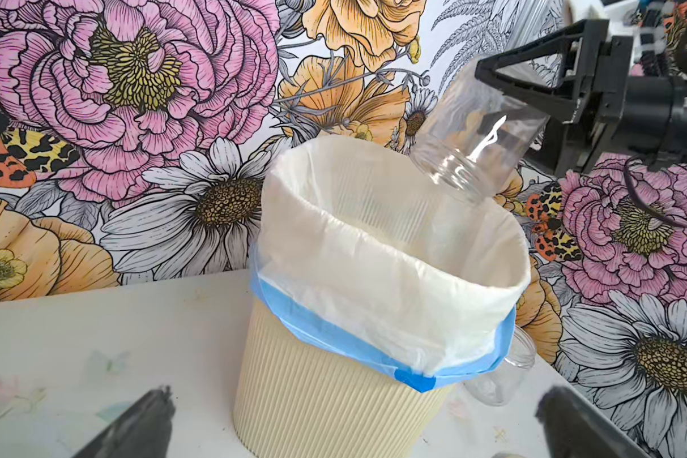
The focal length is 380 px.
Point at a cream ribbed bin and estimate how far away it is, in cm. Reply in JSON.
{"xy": [330, 421], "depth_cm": 35.3}
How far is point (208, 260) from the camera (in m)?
0.635
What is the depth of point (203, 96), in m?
0.505
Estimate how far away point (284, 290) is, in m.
0.323
